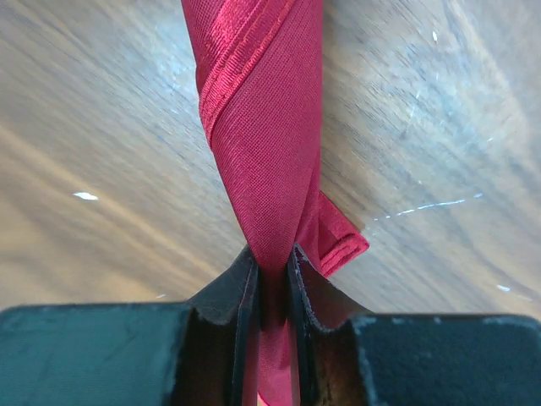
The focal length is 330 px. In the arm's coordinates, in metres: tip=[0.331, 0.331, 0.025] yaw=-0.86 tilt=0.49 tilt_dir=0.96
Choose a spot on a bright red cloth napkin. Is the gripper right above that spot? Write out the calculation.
Bright red cloth napkin: pixel (256, 46)
Spot straight below the gripper: (274, 248)
Gap right in the picture ≈ 0.002 m
Gap up in the picture ≈ 0.080 m
Picture right, in the arm's axes = (cos(yaw), sin(yaw)) = (cos(-0.86), sin(-0.86)) = (0.652, -0.758)
Picture up, in the arm's axes = (-sin(yaw), cos(yaw)) = (0.758, 0.652)
Move = gap right × picture right + gap up × picture up = 0.002 × (0.652, -0.758) + 0.080 × (0.758, 0.652) = (0.062, 0.051) m
Goal = tip + move = (0.331, 0.331) + (0.062, 0.051) = (0.393, 0.382) m
Length of the move = √(0.062² + 0.051²) = 0.080 m
Lined up (within 0.02 m)? 0.080 ≥ 0.02, so no
